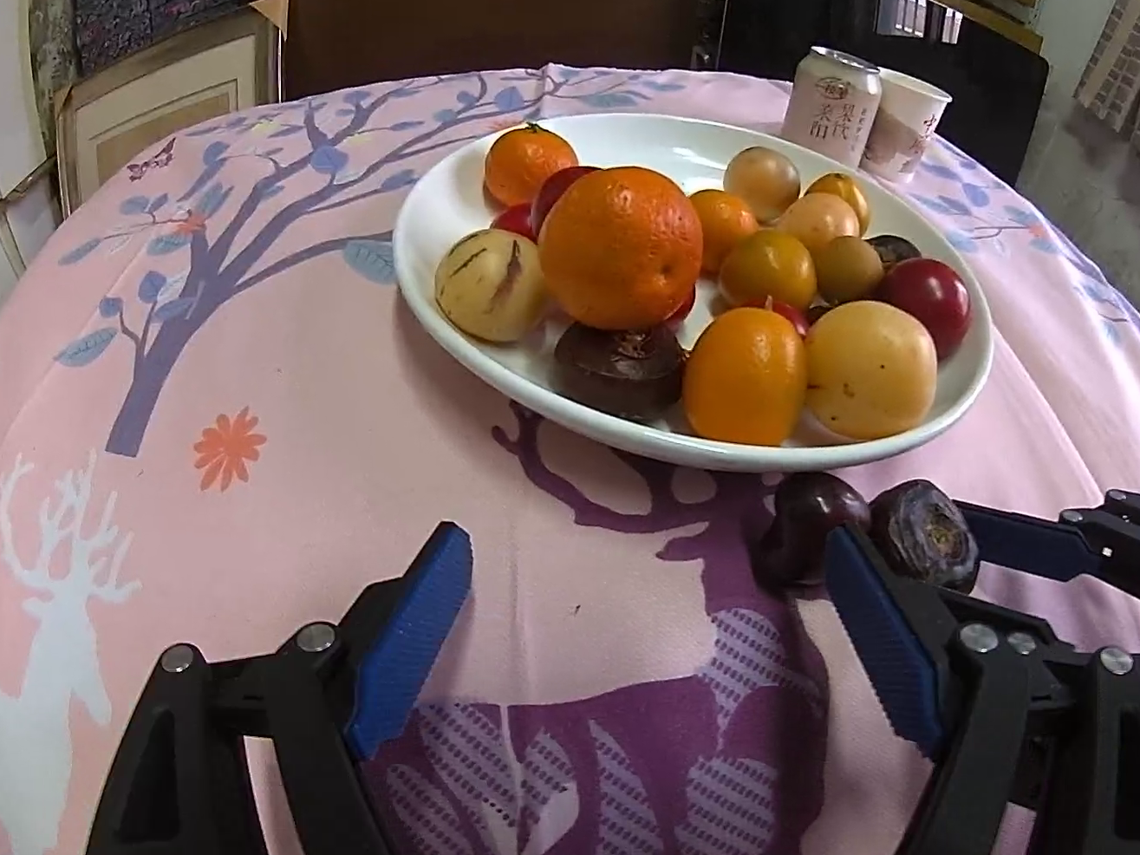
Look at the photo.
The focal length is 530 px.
How far should the paper cup near (912, 104) move left/right, up/down and forward/back, in the camera's frame, to reach where the white plate near (445, 205) is? Answer in metres.
Answer: 0.292 meters to the left / 0.136 meters down / 0.111 meters back.
Imagine someone sliding the paper cup near (912, 104) over to the orange near (622, 237). Right or left, in the image?
Answer: Left.
quick depth q: does the orange near (622, 237) need to go farther from the cam or closer to the cam to get to the paper cup near (912, 104)?
Answer: Farther.
Is the orange near (622, 237) wider than a width of 0.099 meters?
Answer: No.
